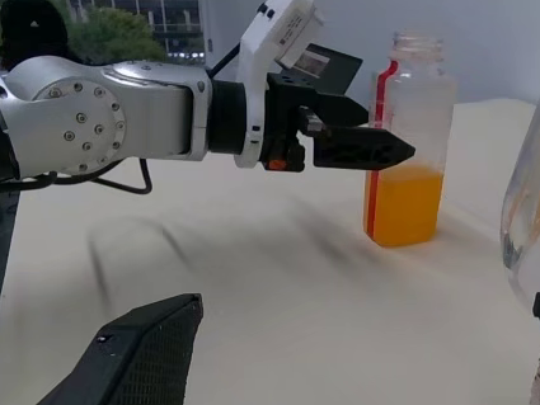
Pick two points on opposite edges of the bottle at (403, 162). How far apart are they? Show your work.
True size ≈ 15.9 cm
Opposite edges: (391, 245), (422, 36)
Apparent size = √((422 - 391)² + (245 - 36)²) = 211 px
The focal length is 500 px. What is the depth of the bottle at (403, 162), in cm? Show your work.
Depth = focal length · true size / apparent size = 500 · 15.9 / 211 = 37.7 cm
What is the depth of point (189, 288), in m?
0.352
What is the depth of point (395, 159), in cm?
36.9
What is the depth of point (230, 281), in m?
0.362
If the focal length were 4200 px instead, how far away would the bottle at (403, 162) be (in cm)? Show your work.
Depth = focal length · true size / apparent size = 4200 · 15.9 / 211 = 316.5 cm
